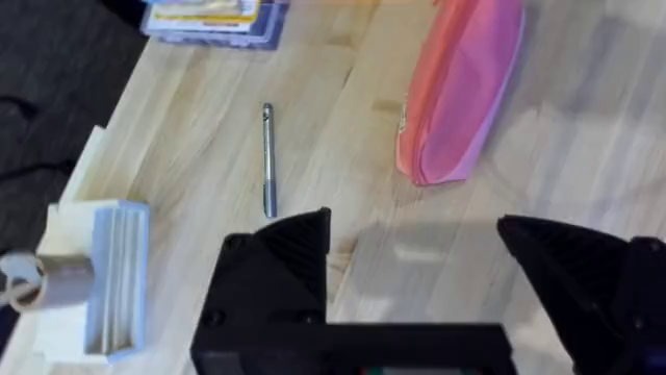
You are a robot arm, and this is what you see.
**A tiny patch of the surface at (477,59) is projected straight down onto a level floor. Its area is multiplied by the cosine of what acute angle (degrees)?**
48°

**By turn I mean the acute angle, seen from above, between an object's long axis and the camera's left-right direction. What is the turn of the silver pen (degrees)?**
87°

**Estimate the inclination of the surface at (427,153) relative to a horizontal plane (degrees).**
69°

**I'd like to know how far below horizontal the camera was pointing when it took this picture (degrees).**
71°

